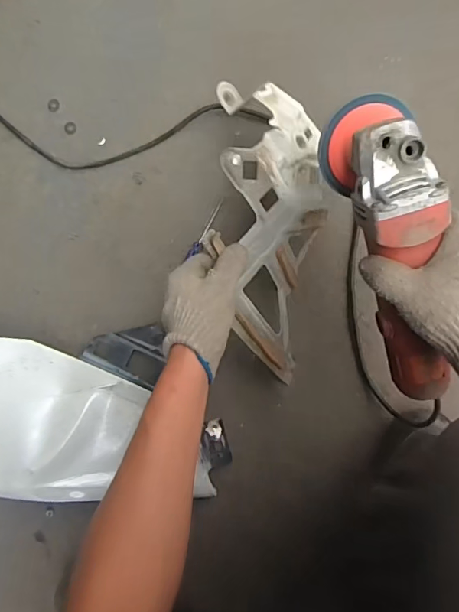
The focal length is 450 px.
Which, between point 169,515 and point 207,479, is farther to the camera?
point 207,479

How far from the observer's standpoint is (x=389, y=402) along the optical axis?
0.570 meters

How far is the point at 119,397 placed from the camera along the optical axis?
56.2 cm

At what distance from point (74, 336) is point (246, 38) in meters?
0.469

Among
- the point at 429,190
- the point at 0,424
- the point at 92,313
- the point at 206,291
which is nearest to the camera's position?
the point at 429,190

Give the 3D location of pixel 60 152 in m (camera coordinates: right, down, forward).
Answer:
(-0.235, -0.214, 0.627)

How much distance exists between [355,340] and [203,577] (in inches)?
14.15

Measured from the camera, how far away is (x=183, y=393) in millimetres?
398

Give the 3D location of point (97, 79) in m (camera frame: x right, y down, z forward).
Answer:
(-0.183, -0.315, 0.624)

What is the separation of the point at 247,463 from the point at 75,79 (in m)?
0.578

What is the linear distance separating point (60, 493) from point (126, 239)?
0.330 metres

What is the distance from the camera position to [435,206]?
13.96 inches

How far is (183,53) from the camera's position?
0.620 m

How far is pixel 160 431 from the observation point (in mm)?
383

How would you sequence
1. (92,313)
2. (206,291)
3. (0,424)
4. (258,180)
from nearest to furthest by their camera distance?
(206,291) < (258,180) < (0,424) < (92,313)

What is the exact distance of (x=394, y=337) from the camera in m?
0.435

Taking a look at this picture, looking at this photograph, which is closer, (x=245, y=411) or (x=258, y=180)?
(x=258, y=180)

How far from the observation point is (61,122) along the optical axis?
2.051 feet

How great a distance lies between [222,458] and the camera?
1.942 ft

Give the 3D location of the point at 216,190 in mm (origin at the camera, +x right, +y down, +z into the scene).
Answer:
(-17, -152, 592)

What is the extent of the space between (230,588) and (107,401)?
28.9 centimetres

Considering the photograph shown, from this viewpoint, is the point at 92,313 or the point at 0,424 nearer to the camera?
the point at 0,424

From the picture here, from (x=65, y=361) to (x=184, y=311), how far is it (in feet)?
0.756
